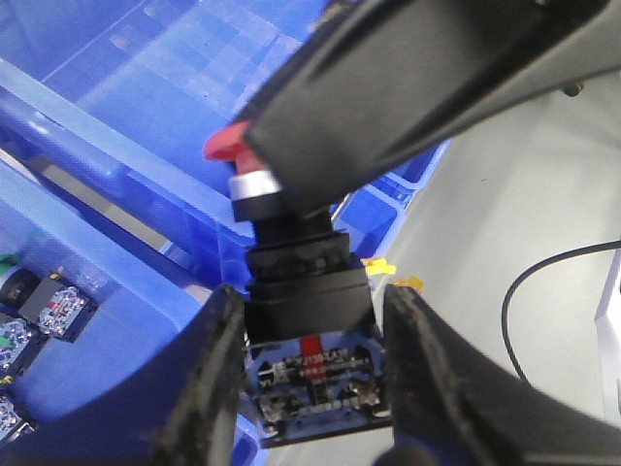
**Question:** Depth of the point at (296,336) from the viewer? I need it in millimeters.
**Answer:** Approximately 118 mm.

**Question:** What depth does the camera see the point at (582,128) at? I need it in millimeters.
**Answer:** I'd say 1572 mm.

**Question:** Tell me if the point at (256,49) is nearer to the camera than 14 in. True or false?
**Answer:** false

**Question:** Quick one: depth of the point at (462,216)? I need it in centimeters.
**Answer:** That's 138.6 cm.

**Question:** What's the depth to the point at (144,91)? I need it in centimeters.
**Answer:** I'd say 48.7 cm.

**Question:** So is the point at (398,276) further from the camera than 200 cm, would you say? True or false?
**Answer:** false

